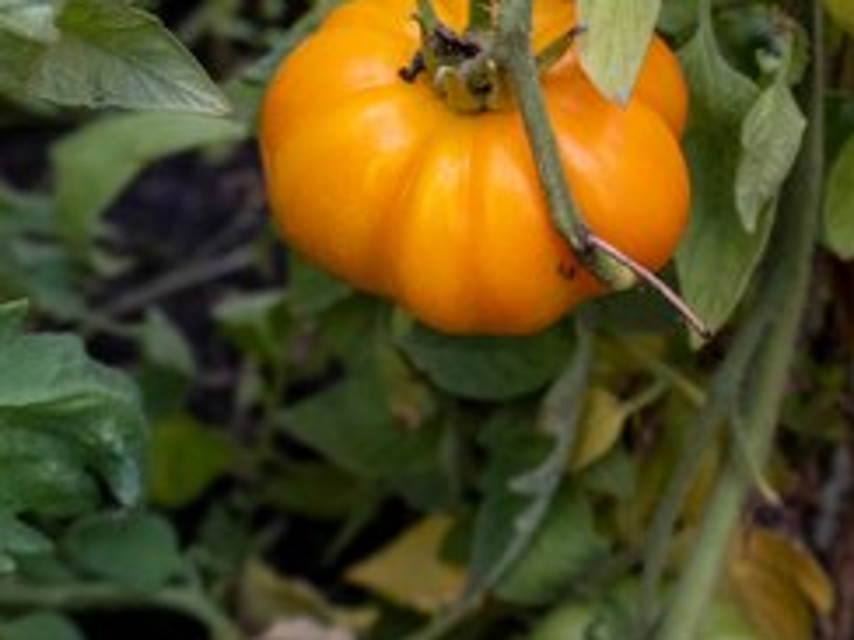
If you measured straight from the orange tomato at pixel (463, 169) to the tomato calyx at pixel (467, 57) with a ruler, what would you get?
A straight line from the orange tomato at pixel (463, 169) to the tomato calyx at pixel (467, 57) would be 2.2 centimetres long.
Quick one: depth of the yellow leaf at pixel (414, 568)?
In camera coordinates, the yellow leaf at pixel (414, 568) has a depth of 82.1 centimetres.
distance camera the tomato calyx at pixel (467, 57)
The picture puts the tomato calyx at pixel (467, 57) at a depth of 59.6 centimetres.
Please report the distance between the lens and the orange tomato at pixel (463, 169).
The picture puts the orange tomato at pixel (463, 169) at a depth of 59.3 centimetres.
